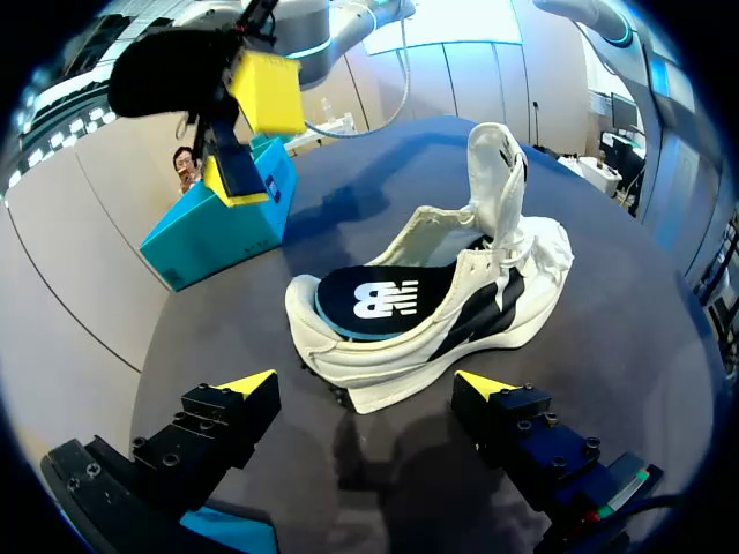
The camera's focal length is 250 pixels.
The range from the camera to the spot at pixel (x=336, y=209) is 17.4 inches.
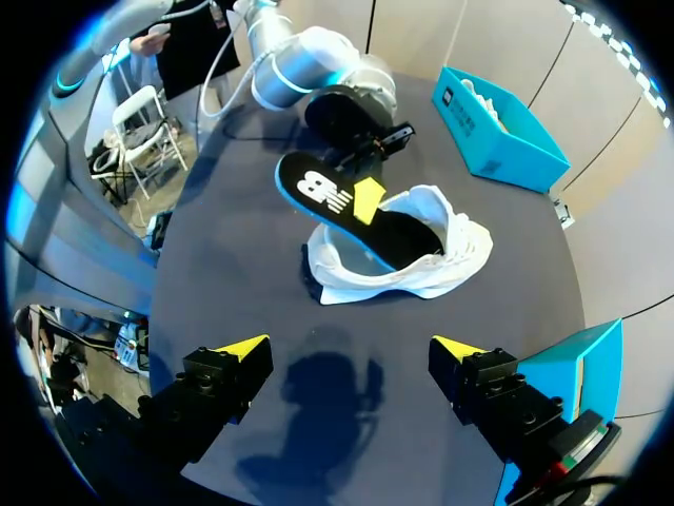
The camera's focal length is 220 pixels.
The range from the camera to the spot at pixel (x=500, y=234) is 14.8 inches.
